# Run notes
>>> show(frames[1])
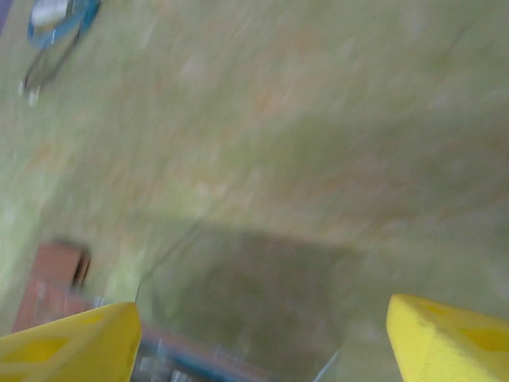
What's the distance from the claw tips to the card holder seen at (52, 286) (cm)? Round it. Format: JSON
{"value_cm": 36}
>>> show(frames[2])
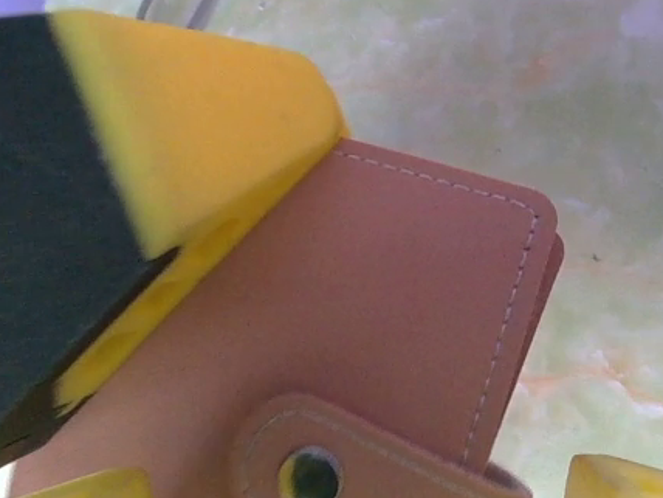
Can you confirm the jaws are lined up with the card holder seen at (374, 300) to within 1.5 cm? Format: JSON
{"value": false}
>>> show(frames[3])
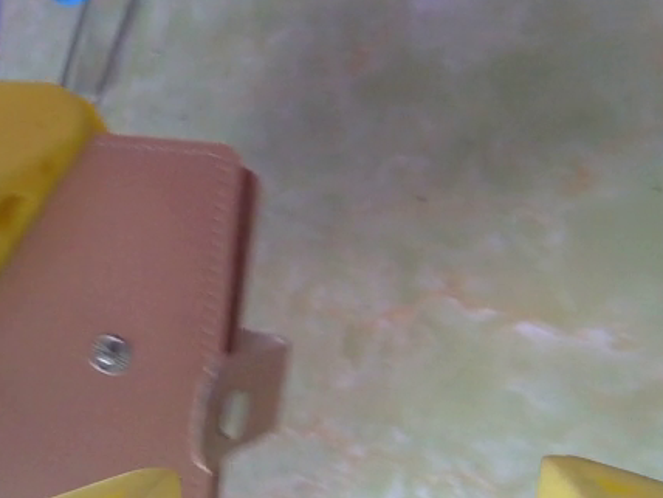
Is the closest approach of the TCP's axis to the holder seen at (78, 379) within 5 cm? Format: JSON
{"value": false}
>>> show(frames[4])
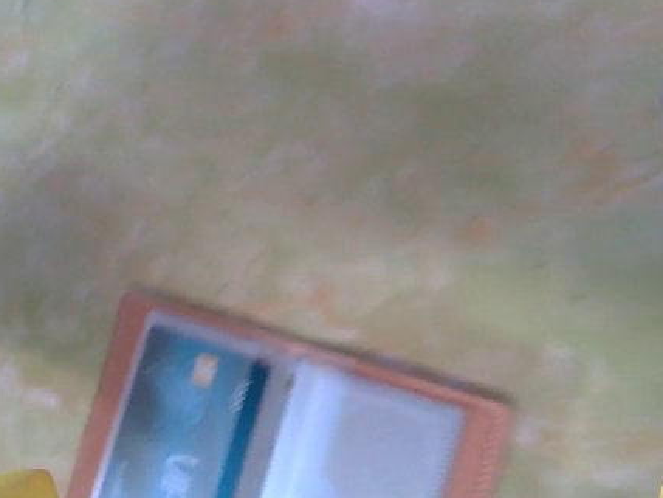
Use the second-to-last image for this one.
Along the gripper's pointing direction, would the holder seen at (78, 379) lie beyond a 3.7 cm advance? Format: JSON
{"value": true}
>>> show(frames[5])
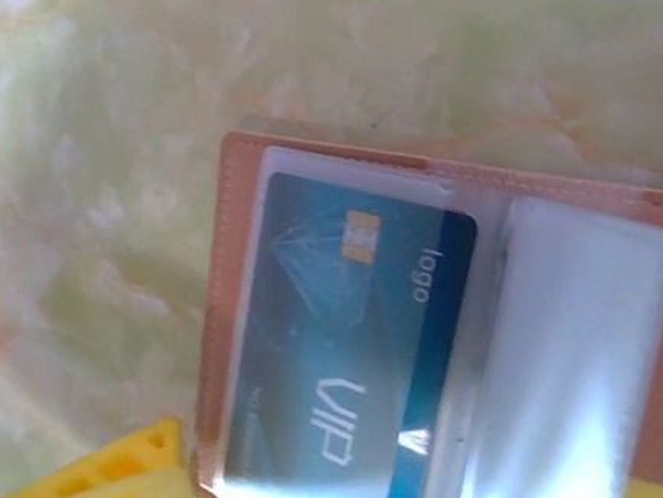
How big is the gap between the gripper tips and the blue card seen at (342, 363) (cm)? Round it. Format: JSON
{"value_cm": 5}
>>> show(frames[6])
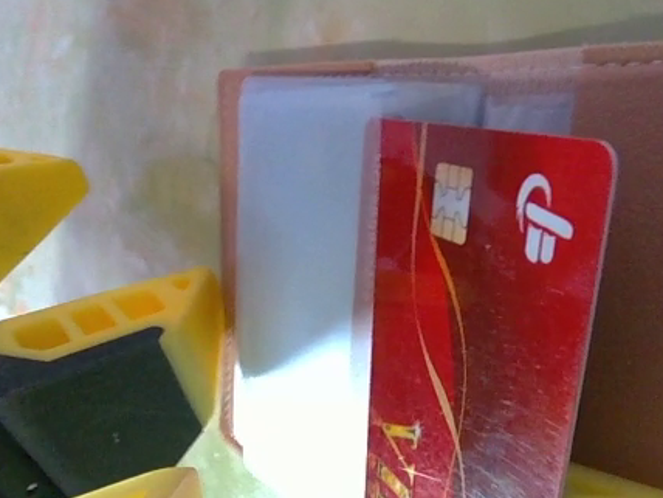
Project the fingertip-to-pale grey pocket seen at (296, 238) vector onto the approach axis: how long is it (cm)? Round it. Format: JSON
{"value_cm": 5}
